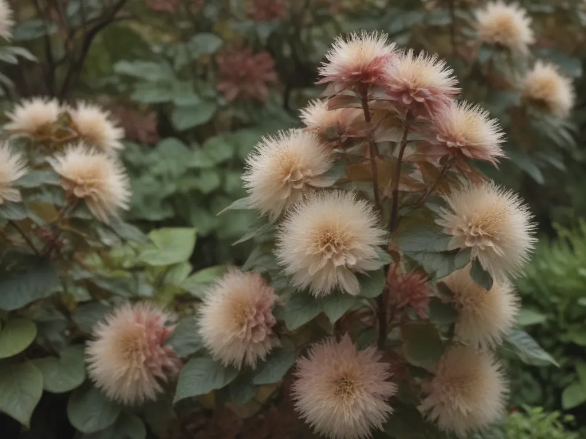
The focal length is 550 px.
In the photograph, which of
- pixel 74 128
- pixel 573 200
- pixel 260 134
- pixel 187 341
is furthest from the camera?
pixel 573 200

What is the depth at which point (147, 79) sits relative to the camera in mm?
1506

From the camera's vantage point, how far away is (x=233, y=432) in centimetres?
79

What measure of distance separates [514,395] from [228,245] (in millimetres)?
712

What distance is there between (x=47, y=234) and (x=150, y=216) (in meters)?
0.42

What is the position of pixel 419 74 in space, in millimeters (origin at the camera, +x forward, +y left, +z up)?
(580, -135, 155)

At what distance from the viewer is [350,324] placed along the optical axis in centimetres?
73

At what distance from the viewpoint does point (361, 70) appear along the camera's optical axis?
1.92 feet

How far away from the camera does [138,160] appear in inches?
54.7

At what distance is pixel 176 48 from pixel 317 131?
1.00m

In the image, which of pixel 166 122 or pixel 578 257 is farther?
pixel 166 122

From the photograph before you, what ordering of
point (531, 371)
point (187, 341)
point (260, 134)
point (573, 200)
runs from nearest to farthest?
point (187, 341), point (531, 371), point (260, 134), point (573, 200)

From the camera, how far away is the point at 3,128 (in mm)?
948

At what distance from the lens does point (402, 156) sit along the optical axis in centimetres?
64

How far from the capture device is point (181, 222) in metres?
1.39

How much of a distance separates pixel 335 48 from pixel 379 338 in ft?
1.22

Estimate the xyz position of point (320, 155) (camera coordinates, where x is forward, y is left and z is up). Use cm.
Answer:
(64, -3, 7)

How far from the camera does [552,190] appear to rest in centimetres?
168

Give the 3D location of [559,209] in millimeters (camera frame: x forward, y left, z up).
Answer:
(1678, -822, 31)

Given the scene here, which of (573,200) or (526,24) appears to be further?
(573,200)

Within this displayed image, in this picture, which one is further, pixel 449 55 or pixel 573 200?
pixel 573 200

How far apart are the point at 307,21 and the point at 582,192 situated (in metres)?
0.98

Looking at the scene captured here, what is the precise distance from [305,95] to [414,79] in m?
0.94
